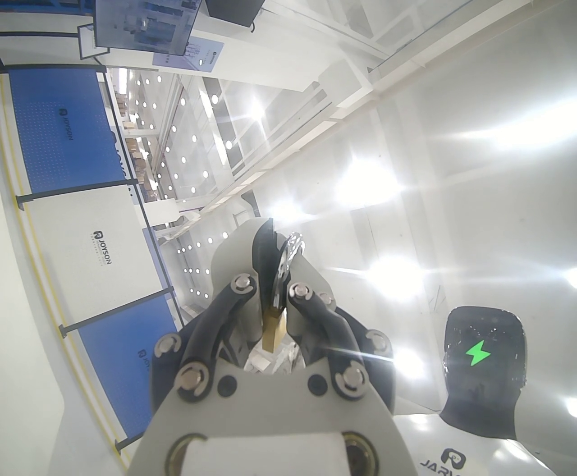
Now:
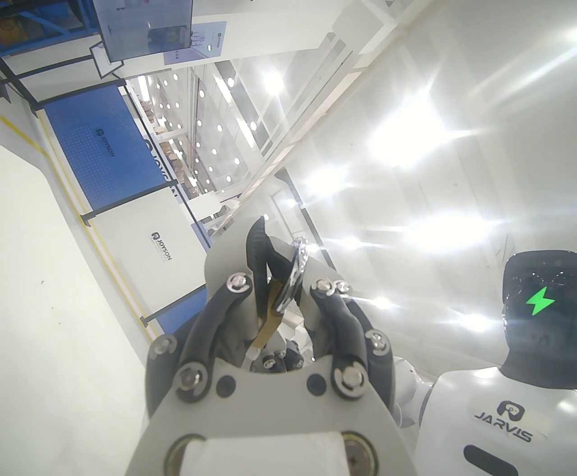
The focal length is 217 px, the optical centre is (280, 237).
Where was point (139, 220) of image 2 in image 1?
[83, 214]
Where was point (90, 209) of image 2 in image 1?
[29, 191]
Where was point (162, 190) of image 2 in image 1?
[118, 187]
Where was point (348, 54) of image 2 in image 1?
[327, 104]
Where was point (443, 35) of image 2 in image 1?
[409, 107]
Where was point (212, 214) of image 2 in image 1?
[168, 223]
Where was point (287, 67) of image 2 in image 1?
[271, 100]
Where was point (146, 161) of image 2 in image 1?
[107, 153]
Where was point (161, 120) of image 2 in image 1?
[133, 116]
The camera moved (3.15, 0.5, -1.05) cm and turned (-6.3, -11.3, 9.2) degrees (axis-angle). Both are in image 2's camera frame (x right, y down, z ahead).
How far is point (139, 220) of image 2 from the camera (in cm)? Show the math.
Same point in image 1: (83, 214)
Lens distortion: too large to triangulate
Estimated depth ~ 254.8 cm
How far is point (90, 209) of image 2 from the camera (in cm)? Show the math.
Same point in image 1: (29, 191)
Lens distortion: too large to triangulate
Estimated depth ~ 237.4 cm
